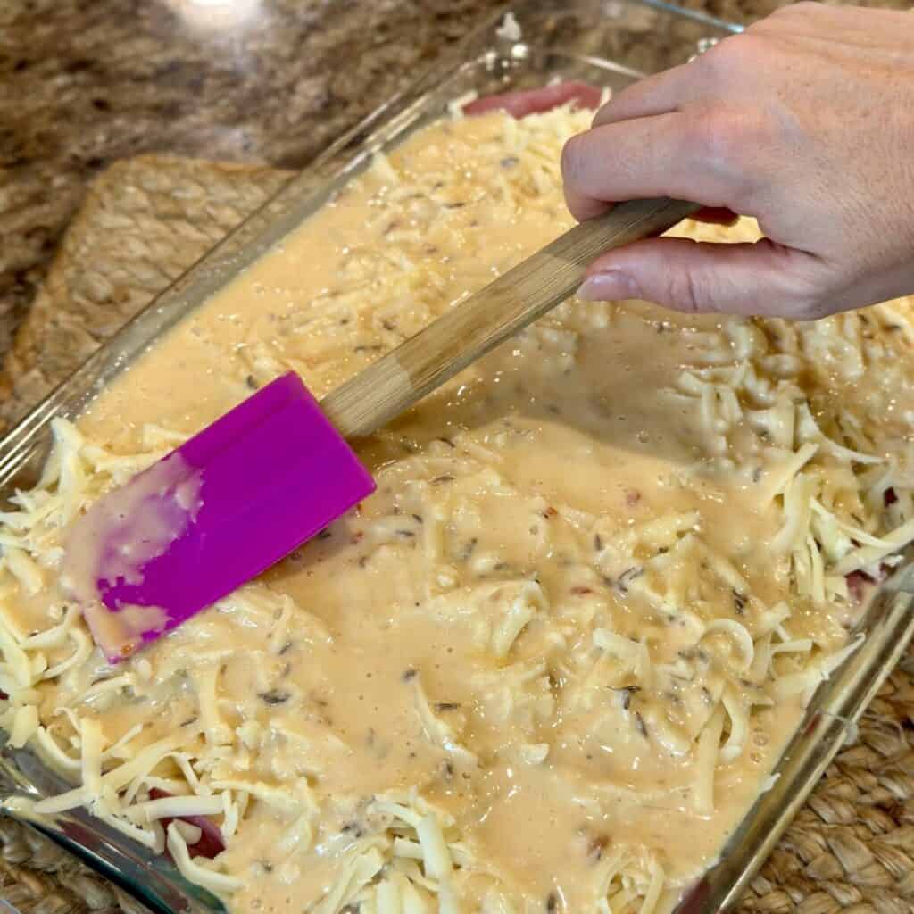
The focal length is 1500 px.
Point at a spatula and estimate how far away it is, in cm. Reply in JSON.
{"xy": [299, 454], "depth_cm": 45.8}
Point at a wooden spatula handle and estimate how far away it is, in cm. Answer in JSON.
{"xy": [491, 315], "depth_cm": 46.1}
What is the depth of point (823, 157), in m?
0.401
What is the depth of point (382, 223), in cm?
56.3
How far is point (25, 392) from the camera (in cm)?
56.0
